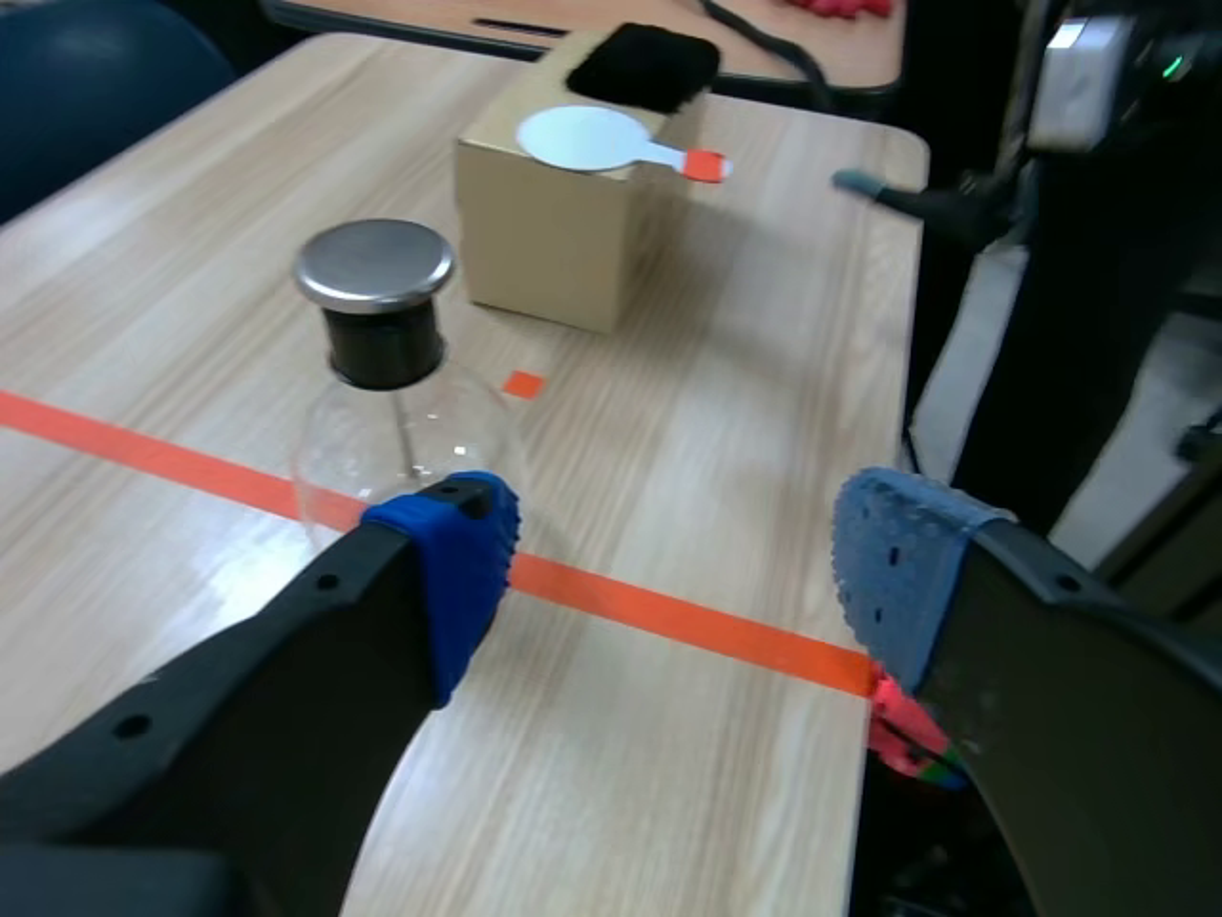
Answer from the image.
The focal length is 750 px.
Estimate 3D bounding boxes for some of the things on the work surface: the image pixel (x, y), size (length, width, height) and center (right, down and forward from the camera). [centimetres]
- glass jar: [398, 417], [8.4, 4.6, 15.3], [-7.9, -0.6, 28.6] cm

